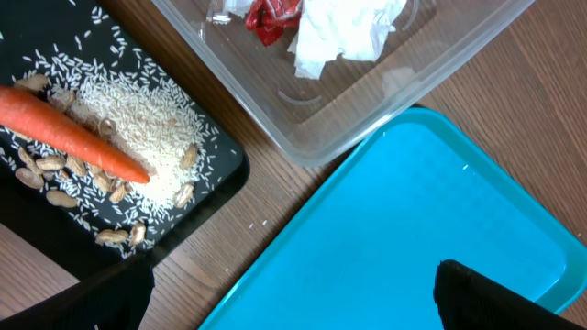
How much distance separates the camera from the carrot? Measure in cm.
22.6 centimetres.
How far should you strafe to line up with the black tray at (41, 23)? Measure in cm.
Left by 20.2 centimetres.
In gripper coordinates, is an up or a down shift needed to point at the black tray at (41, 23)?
Up.
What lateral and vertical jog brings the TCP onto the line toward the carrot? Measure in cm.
Left by 20.2 centimetres, then up by 0.7 centimetres.
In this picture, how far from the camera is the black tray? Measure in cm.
23.6 centimetres.
